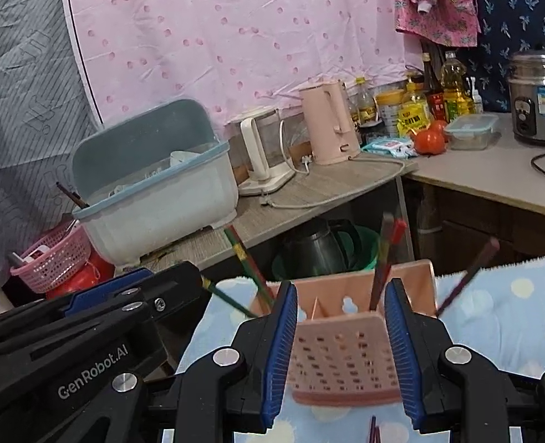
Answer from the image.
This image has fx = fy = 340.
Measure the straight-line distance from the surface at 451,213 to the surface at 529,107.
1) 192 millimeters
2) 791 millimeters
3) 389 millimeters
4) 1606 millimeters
3)

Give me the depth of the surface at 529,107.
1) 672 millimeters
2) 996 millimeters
1)

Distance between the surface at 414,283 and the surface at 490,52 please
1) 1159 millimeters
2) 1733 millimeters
1)

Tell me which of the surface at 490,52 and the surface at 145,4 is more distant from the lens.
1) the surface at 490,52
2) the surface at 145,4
1)

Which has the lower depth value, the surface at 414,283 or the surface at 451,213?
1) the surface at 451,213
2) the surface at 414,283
2)

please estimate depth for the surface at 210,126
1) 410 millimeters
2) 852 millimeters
2)

